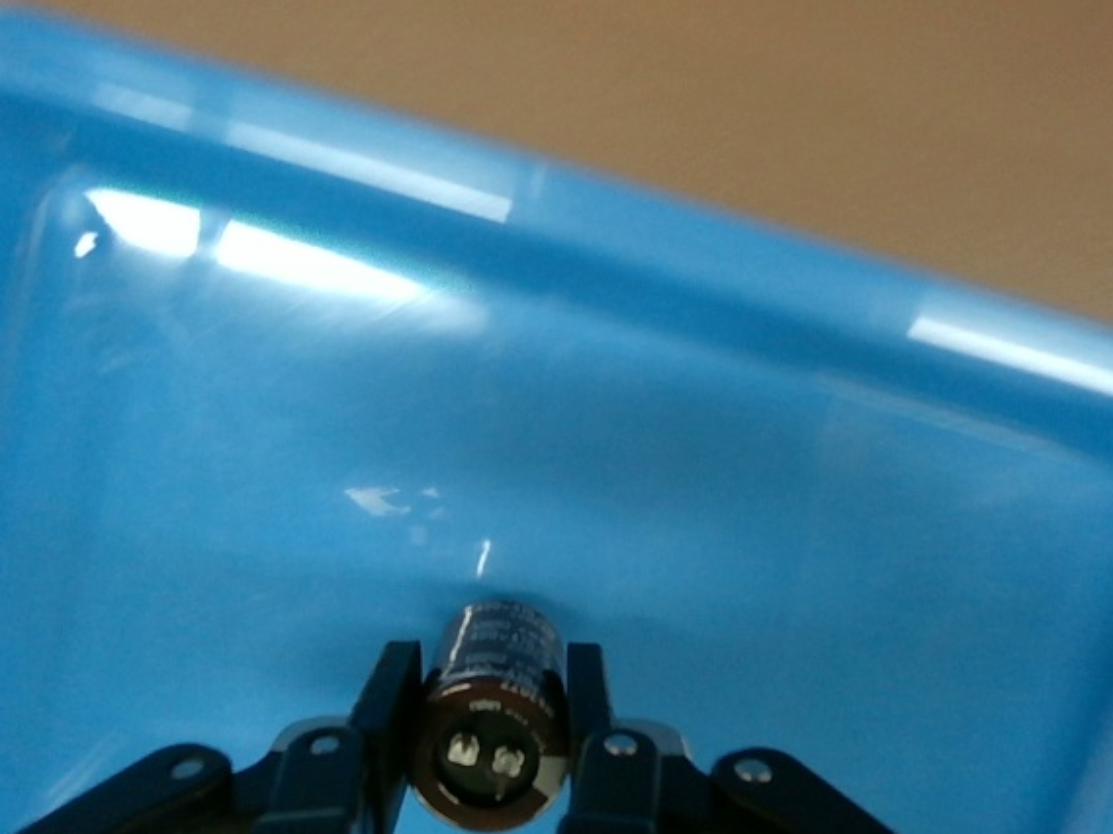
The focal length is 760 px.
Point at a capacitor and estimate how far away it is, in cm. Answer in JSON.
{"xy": [489, 742], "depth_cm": 13.7}
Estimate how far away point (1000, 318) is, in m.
0.153
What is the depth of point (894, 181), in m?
0.174
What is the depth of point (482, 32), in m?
0.169
